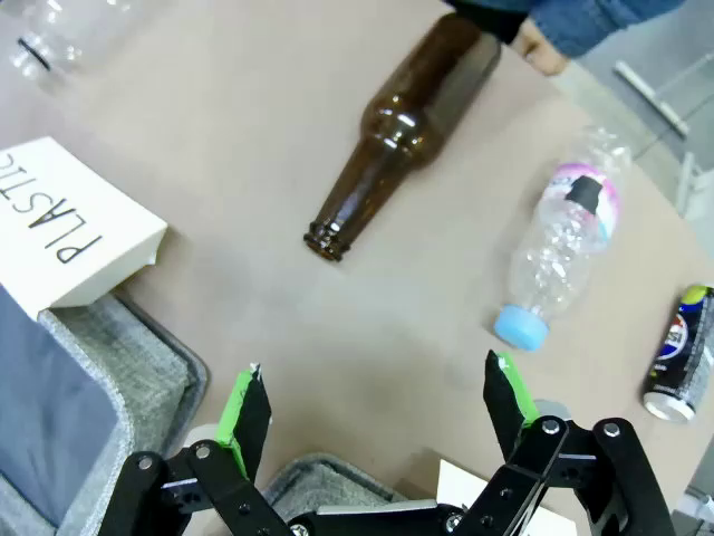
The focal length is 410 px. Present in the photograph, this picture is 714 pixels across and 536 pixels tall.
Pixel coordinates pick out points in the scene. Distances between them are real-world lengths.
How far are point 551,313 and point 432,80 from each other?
0.548 feet

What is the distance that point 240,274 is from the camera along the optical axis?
0.842ft

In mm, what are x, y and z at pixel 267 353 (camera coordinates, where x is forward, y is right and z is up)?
(249, -52, -46)

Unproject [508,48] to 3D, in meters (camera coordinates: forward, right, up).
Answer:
(0.280, 0.130, 0.190)

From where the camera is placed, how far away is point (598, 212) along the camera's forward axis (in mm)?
218

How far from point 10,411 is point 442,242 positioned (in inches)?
14.62

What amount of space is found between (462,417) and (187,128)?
0.278 metres

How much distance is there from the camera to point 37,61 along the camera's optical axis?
294 mm

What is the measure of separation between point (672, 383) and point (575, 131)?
201 mm

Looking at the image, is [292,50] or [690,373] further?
[292,50]

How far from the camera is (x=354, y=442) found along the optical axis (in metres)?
0.241

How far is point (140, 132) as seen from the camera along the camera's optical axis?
0.274m

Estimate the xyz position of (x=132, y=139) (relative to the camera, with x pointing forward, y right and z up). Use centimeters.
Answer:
(27.3, -16.9, 10.9)

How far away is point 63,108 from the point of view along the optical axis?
281mm

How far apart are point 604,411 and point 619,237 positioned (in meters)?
0.127

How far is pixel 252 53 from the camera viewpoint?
0.925 feet

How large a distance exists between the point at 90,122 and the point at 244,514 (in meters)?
0.335

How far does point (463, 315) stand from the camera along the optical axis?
0.822 feet

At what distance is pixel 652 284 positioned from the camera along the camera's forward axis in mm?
250

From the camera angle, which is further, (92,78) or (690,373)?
(92,78)
